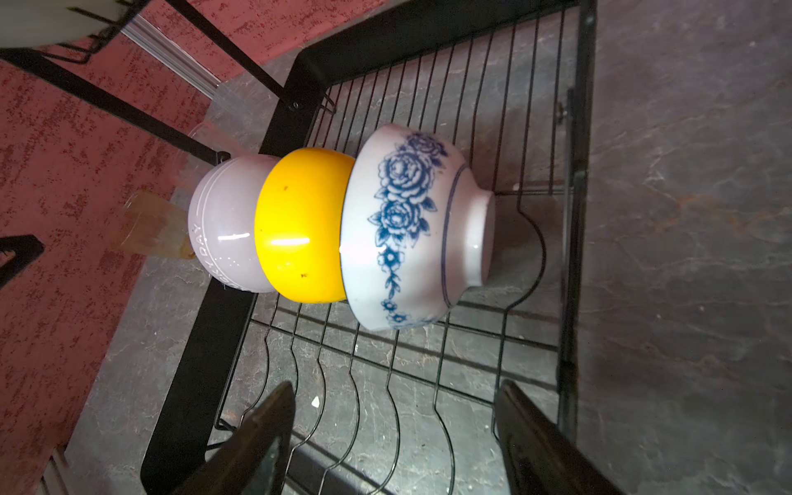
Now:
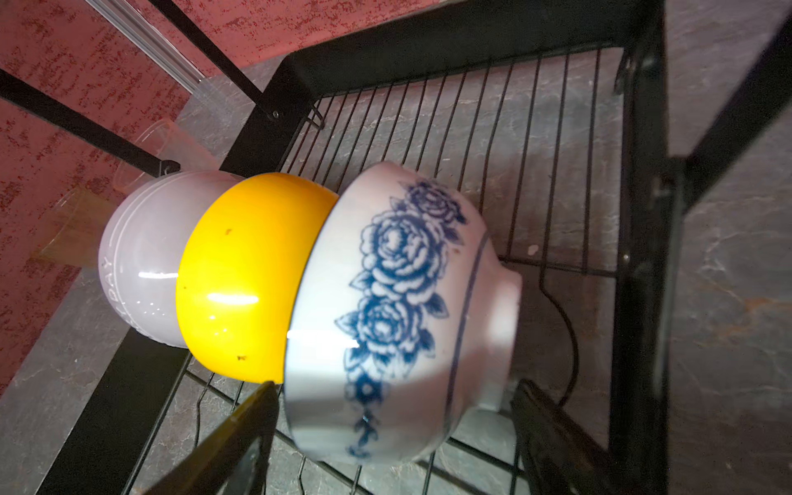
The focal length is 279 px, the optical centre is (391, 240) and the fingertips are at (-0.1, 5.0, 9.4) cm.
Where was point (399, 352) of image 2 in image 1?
[407, 232]
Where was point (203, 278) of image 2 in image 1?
[272, 223]
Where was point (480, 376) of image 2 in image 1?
[463, 252]
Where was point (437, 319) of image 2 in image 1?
[429, 212]
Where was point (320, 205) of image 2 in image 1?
[345, 166]
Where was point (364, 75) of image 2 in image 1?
[367, 59]
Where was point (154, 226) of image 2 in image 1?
[224, 200]
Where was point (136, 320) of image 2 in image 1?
[221, 270]
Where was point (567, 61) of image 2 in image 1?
[538, 24]
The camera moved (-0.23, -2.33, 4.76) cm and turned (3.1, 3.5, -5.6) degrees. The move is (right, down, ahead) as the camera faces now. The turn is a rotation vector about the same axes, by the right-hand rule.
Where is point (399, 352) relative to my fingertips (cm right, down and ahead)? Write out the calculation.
Match in image 1: (407, 232)
Lens distortion: small
Corrected for the turn = (407, 232) rotated by (-3.1, -3.5, 5.6) degrees = (390, 248)
Parallax in y = 248 - 352 = -104 px
Pixels from centre = 248 - 240 = 8 px
Depth = (focal length · move down - pixels from centre · move ahead) / parallax = (279 · (-2.33) - 8 · 4.76) / (-104) = (-650.07 - 38.08) / (-104) = -688.15 / (-104) = 6.6 cm
Right of the camera ≈ 0.2 cm
Down from the camera ≈ 2.5 cm
From the fingertips = (right, down, depth) - fingertips = (0.2, 2.5, 6.6) - (-0.1, 5.0, 9.4) = (0.3, -2.5, -2.8) cm
Would closing now pinch that exact spot? no
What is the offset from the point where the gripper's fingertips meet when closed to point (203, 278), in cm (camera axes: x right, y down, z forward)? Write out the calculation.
Match in image 1: (272, 223)
Lens distortion: small
Corrected for the turn = (272, 223) rotated by (-3.1, -3.5, 5.6) degrees = (253, 225)
Parallax in y = 225 - 278 = -53 px
Pixels from centre = 225 - 240 = -15 px
Depth = (focal length · move down - pixels from centre · move ahead) / parallax = (279 · (-2.33) - (-15) · 4.76) / (-53) = (-650.07 - (-71.4)) / (-53) = -578.67 / (-53) = 10.9 cm
Right of the camera = (x - centre x) · depth / focal length = (203 - 391) · 10.9 / 279 = -7.3 cm
Down from the camera = (y - centre y) · depth / focal length = (278 - 240) · 10.9 / 279 = 1.5 cm
From the fingertips = (right, down, depth) - fingertips = (-7.3, 1.5, 10.9) - (-0.1, 5.0, 9.4) = (-7.2, -3.5, 1.5) cm
Would closing now pinch that exact spot? no
